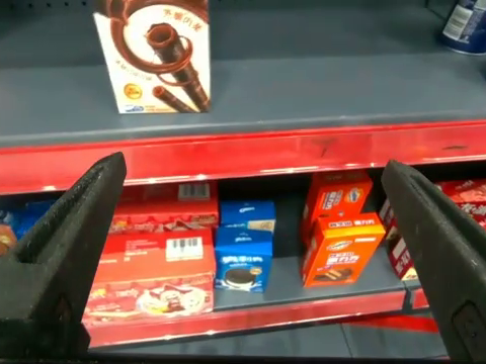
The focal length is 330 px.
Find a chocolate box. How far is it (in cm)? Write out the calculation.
Position in the image: (153, 56)
Edges: (104, 57), (209, 55)
Apparent size = √((209 - 104)² + (57 - 55)²) = 105 px
Real size ≈ 8.6 cm
Depth = focal length × real size / apparent size = 330 × 8.6 / 105 = 27.0 cm
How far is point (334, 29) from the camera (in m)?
0.444
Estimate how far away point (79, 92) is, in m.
0.329
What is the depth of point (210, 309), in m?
0.594
